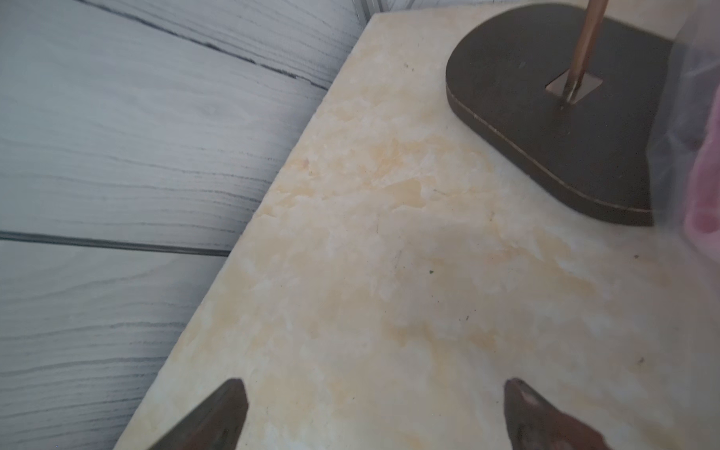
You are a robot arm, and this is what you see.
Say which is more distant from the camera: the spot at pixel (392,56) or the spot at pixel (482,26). The spot at pixel (392,56).
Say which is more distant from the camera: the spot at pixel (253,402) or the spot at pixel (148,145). The spot at pixel (148,145).
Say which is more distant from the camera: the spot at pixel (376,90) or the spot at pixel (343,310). The spot at pixel (376,90).
